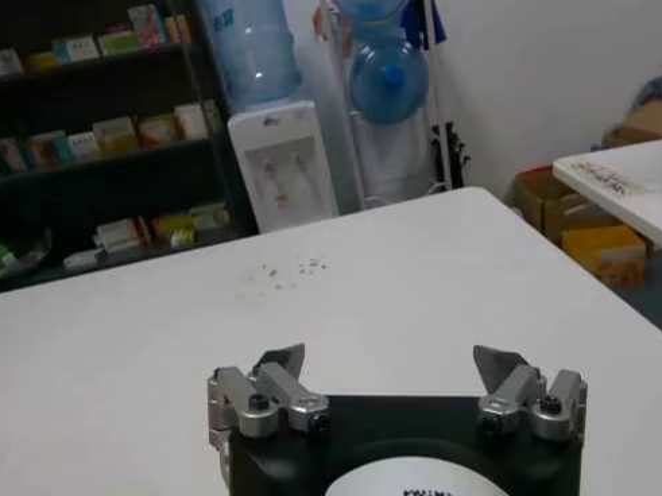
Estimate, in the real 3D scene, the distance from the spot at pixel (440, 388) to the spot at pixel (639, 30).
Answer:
My estimate is 2.17 metres.
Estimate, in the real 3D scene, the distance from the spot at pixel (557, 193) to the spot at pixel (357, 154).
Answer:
My estimate is 0.93 metres.
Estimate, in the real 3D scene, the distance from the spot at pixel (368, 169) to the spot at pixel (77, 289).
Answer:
My estimate is 1.43 metres.
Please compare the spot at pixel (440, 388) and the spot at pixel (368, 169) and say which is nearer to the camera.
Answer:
The spot at pixel (440, 388).
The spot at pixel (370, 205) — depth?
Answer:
Around 1.94 metres.
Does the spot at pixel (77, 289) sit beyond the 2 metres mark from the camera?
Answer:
no
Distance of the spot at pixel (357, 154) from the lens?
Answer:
1.80 metres from the camera.
